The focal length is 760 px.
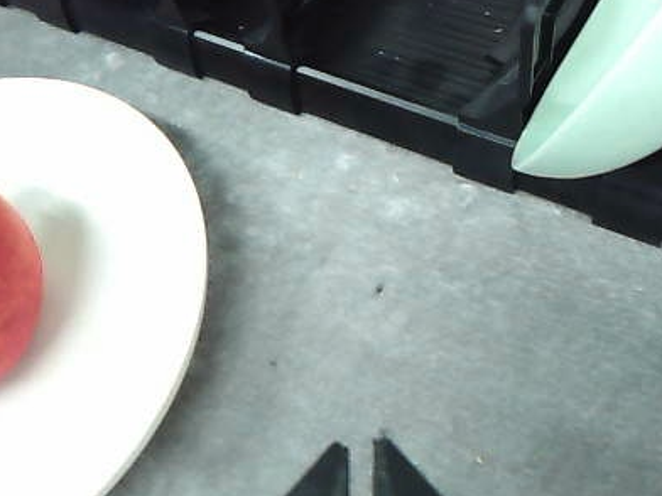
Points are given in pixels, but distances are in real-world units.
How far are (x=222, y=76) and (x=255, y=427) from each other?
14.8 centimetres

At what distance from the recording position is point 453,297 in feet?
0.81

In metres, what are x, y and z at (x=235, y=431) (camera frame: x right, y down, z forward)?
(-0.030, 0.059, 0.243)

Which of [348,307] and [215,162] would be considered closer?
[348,307]

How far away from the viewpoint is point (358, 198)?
0.28 meters

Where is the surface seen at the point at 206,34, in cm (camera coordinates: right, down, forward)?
(-4.8, -8.2, 30.3)

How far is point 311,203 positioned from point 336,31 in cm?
7.5

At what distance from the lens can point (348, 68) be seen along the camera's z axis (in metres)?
0.30

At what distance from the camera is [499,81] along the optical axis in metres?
0.26

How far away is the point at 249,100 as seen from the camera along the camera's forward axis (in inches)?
12.28

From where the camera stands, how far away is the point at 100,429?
249mm

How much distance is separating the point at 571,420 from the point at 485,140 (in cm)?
9.3

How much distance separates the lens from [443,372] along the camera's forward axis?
236 mm

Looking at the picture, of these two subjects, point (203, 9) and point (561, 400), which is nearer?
point (561, 400)

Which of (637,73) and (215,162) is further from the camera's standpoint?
(215,162)

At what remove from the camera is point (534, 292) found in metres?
0.24

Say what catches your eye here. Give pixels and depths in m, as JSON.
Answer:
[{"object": "white plate", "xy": [110, 306], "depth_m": 0.276}]

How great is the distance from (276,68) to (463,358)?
5.08 inches
